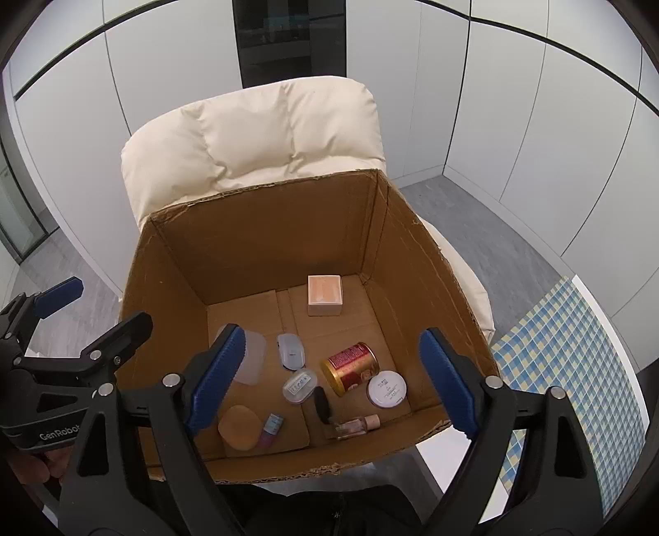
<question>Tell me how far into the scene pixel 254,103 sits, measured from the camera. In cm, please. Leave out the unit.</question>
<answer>39.1</answer>
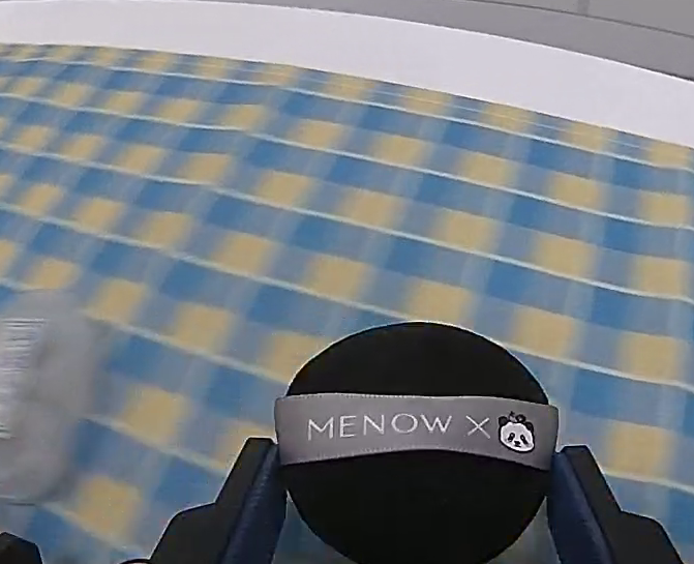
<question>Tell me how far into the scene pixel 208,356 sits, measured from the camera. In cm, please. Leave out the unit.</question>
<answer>15.3</answer>
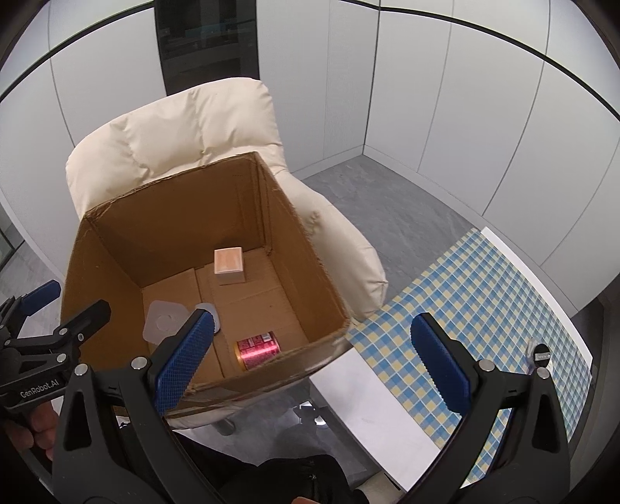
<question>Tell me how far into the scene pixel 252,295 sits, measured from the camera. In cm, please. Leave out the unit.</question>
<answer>41.3</answer>
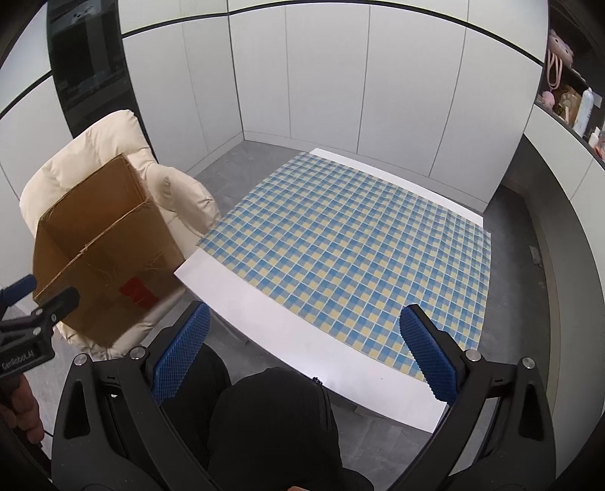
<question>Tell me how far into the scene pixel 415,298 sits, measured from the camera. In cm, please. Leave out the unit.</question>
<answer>37.0</answer>
